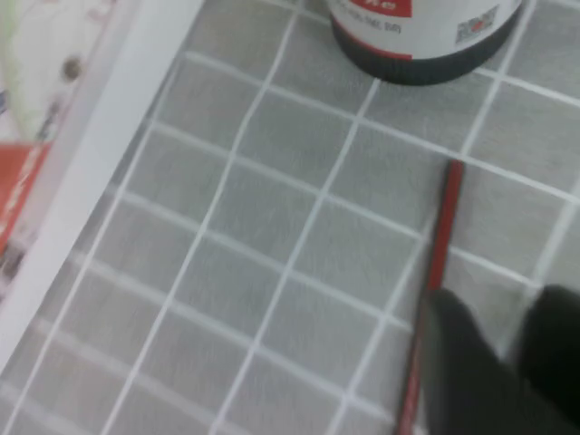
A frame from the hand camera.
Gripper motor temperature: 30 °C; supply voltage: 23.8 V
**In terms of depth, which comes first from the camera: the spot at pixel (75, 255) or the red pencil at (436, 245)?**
the red pencil at (436, 245)

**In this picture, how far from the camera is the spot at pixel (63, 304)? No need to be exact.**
28 cm

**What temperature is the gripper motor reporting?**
The gripper motor is reporting 30 °C.

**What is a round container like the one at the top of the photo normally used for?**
It is normally used for holding or storing something inside it.

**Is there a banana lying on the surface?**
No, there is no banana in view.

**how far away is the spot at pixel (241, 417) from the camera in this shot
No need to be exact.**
26 cm

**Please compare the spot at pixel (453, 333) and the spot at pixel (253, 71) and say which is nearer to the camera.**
the spot at pixel (453, 333)

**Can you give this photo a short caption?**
A thin dark red stick lies on a grey surface with a pale grid, near the base of a round container.

